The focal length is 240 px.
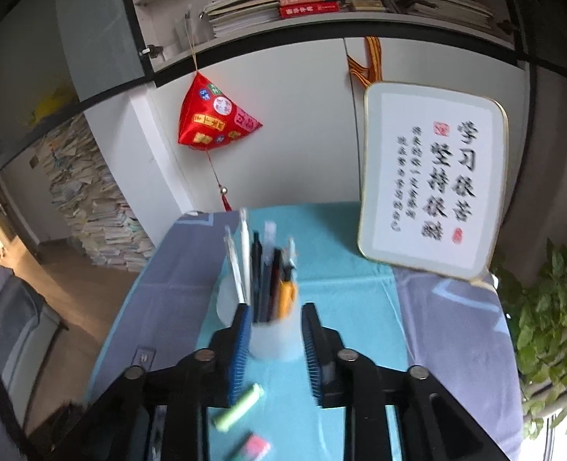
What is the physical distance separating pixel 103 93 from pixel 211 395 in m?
0.608

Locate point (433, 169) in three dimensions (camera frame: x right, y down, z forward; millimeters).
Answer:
(181, -76, 240)

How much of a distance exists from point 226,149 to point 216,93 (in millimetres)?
178

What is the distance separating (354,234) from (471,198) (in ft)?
0.617

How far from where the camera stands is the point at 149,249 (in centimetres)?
102.0

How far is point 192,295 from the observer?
32.7 centimetres

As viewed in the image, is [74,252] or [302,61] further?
[74,252]

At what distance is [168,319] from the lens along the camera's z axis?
0.298 m

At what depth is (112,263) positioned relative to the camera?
123.6 cm

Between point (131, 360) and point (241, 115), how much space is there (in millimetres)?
518

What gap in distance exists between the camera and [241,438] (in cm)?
16.6

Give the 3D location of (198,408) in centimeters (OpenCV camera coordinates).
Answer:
(-2.3, 4.9, 4.9)

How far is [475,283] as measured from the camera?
9.39 inches

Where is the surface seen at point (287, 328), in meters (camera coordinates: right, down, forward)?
(0.003, 0.080, 0.184)

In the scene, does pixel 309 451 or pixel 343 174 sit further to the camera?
pixel 343 174

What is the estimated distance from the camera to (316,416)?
0.176 meters

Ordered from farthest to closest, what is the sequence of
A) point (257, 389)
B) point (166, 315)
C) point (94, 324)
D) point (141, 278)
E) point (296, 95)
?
point (94, 324), point (296, 95), point (141, 278), point (166, 315), point (257, 389)

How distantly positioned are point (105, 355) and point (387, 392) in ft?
1.286

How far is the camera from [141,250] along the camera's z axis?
1.041 meters

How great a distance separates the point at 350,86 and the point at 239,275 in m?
0.478

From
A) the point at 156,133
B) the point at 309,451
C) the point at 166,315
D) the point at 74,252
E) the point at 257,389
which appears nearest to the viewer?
the point at 309,451

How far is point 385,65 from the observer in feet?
1.311

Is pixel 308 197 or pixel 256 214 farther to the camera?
pixel 308 197
